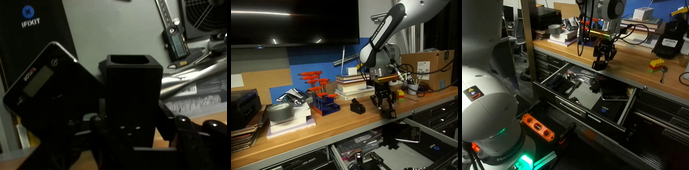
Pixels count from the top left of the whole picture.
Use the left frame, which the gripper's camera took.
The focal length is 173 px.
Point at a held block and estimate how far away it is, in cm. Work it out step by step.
Location: (133, 94)
Edge pixels: (106, 96), (158, 102)
Size in the image = √((158 - 106)² + (102 - 96)²) = 52 px
True size ≈ 4.4 cm
Depth = focal length · true size / size in the image = 173 · 4.4 / 52 = 14.6 cm
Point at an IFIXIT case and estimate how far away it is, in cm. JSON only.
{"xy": [36, 35], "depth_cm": 31.2}
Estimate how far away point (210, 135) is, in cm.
11.4
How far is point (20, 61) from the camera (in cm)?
31.5
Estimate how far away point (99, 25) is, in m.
0.334
